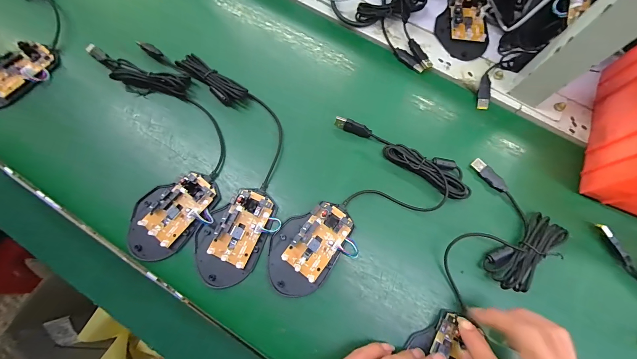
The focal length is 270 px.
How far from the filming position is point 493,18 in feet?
1.25

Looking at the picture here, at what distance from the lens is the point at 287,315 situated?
0.29 m

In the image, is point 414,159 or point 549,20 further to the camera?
point 549,20

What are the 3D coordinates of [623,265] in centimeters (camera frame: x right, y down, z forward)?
(33.1, 9.4, 29.5)

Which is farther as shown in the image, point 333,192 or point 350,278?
point 333,192

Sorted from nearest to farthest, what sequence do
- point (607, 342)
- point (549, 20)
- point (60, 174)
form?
point (607, 342), point (549, 20), point (60, 174)

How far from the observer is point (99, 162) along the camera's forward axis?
2.243 ft

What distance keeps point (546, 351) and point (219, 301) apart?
0.973 ft

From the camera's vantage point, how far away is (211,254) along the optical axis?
297 millimetres

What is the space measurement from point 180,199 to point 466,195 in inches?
12.87

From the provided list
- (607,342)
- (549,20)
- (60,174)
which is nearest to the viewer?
(607,342)

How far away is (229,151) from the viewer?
0.34 meters

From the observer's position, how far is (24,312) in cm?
66.5

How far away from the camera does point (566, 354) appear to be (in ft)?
0.69

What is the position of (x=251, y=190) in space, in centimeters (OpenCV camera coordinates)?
(-7.8, 1.2, 31.4)

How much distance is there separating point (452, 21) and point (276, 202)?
1.138 ft

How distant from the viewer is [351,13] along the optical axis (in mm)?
391

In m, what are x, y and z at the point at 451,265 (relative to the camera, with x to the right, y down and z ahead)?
(0.150, 0.097, 0.306)

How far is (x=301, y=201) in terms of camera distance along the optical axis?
32.4cm

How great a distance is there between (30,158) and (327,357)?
65.6 cm

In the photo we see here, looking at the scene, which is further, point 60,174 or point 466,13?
point 60,174

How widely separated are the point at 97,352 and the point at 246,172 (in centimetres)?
85.5

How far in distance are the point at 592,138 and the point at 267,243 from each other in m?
0.41
